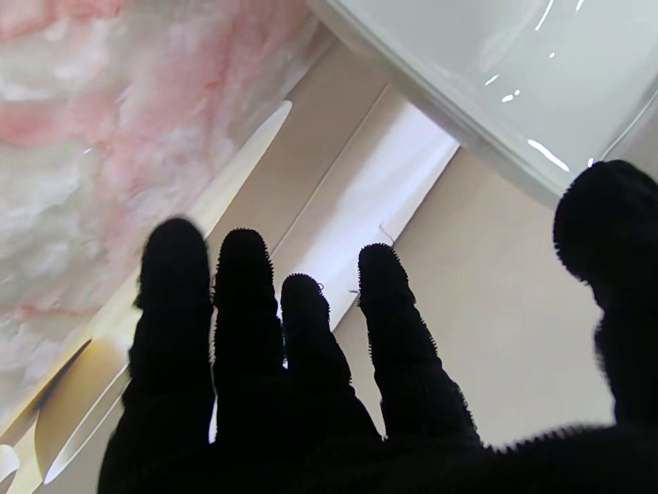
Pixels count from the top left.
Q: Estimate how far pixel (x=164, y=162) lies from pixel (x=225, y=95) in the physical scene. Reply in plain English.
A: Measured in 3D, the distance from pixel (x=225, y=95) to pixel (x=164, y=162) is 71 mm.
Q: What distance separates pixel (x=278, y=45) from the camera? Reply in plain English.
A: Seen from the camera, pixel (x=278, y=45) lies at a depth of 300 mm.
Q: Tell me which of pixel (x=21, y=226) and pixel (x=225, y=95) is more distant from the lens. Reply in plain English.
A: In this photo, of pixel (x=21, y=226) and pixel (x=225, y=95), the more distant one is pixel (x=225, y=95).
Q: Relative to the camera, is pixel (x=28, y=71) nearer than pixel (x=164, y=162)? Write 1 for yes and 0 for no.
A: 1
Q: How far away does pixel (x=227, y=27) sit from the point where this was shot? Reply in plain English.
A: The camera sees pixel (x=227, y=27) at a depth of 252 mm.
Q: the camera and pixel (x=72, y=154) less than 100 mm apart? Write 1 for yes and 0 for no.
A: 0
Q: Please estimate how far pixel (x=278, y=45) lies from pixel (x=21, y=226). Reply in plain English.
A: The direct distance between pixel (x=278, y=45) and pixel (x=21, y=226) works out to 223 mm.
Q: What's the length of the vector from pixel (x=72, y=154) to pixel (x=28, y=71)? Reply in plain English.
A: The Euclidean distance from pixel (x=72, y=154) to pixel (x=28, y=71) measures 55 mm.
